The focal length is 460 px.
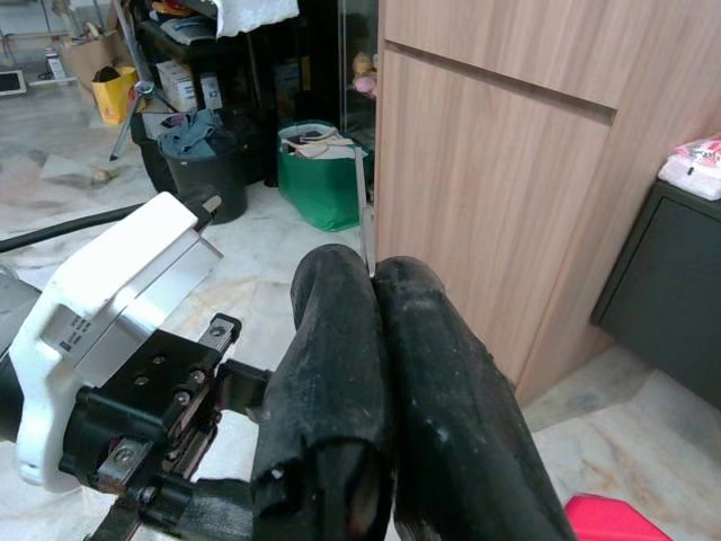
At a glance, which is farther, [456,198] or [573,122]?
[456,198]

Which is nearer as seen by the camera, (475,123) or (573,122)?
(573,122)

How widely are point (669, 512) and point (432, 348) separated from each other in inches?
44.49

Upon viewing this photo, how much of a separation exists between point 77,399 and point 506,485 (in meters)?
0.127

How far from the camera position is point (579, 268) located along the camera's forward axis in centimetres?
83.1

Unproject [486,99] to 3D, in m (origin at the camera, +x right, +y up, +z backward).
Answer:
(0.222, 0.294, -0.804)

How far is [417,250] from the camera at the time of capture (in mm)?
1168

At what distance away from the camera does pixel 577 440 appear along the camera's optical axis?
1.013 m

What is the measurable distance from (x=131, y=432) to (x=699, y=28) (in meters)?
0.821

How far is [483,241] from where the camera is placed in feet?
3.090

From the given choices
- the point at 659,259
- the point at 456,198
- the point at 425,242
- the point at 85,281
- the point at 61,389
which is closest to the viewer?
the point at 85,281

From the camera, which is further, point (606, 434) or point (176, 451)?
point (606, 434)

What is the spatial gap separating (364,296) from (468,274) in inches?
38.59

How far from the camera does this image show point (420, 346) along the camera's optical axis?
6.6 cm

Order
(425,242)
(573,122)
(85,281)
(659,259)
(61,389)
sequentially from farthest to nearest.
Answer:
(425,242)
(659,259)
(573,122)
(61,389)
(85,281)

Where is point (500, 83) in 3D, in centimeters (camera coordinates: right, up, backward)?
(23.7, 30.7, -76.5)

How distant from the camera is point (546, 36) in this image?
662 mm

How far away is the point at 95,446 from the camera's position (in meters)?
0.138

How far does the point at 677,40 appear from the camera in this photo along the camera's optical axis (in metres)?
0.615

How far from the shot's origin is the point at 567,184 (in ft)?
2.369

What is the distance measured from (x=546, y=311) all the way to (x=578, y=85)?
41.1cm

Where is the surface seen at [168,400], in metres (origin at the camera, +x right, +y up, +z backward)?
(-0.061, -0.043, -0.144)

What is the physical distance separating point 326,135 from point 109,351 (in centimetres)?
168.2
